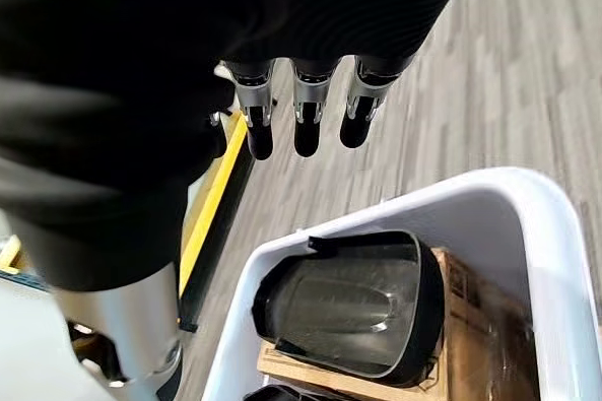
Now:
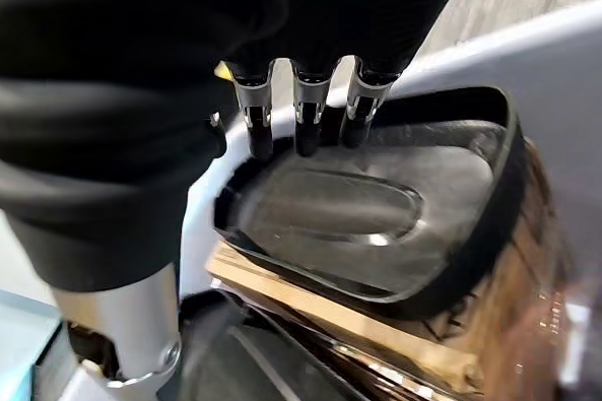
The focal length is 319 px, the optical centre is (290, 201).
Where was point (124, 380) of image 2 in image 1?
on the gripper
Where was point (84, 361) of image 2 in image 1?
on the gripper
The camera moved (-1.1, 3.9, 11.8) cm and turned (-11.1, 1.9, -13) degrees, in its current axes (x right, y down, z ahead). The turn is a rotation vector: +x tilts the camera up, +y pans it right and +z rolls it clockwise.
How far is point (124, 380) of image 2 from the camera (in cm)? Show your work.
Same point in image 1: it moves with the camera, so can't triangulate
Depth by eye ≈ 8.3 cm
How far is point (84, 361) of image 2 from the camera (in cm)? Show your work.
Same point in image 1: it moves with the camera, so can't triangulate
Depth by eye ≈ 8.1 cm
